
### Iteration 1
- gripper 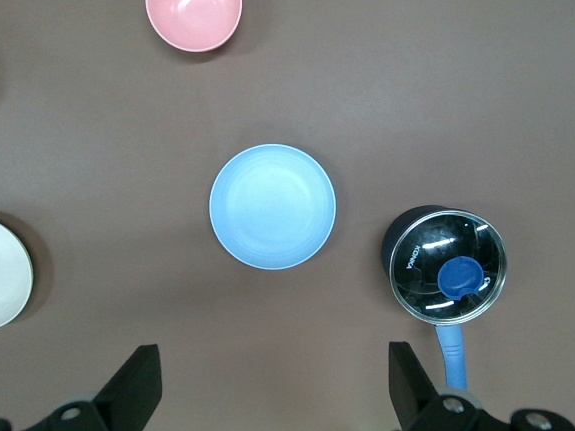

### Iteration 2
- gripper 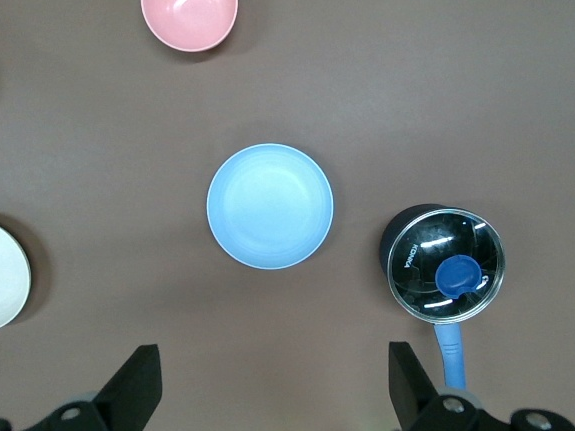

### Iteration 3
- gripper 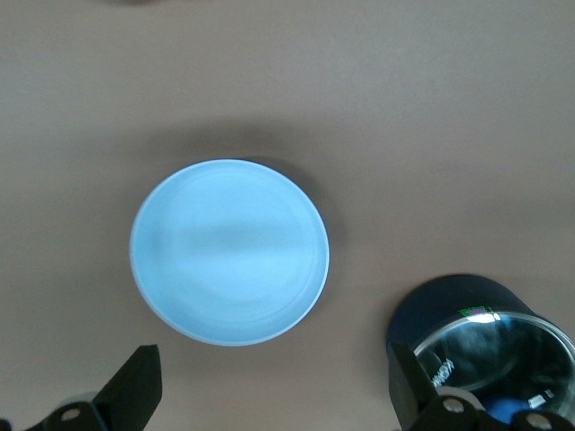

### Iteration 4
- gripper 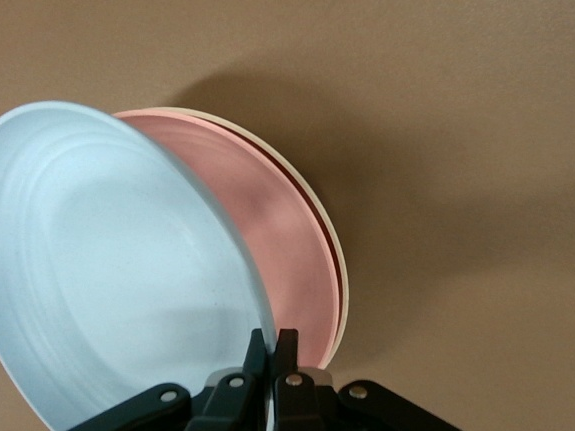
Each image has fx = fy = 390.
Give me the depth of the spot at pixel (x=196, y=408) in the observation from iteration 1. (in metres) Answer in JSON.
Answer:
{"answer_m": 0.691}
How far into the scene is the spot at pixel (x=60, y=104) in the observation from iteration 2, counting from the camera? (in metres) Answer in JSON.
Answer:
{"answer_m": 0.624}
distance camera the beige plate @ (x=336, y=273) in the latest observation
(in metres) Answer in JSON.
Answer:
{"answer_m": 0.198}
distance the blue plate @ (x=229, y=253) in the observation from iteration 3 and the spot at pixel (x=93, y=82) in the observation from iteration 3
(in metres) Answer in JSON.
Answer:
{"answer_m": 0.216}
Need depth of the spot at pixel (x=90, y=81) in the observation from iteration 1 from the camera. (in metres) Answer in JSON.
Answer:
{"answer_m": 0.618}
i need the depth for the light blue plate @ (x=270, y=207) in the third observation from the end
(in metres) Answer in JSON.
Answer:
{"answer_m": 0.623}
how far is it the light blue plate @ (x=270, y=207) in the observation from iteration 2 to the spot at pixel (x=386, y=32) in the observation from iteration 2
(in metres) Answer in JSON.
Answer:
{"answer_m": 0.326}
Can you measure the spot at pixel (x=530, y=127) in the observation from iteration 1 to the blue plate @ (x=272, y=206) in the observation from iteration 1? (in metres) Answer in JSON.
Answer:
{"answer_m": 0.430}
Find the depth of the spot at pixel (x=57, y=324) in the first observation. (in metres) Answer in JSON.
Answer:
{"answer_m": 0.680}
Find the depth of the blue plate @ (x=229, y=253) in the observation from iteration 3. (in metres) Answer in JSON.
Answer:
{"answer_m": 0.409}
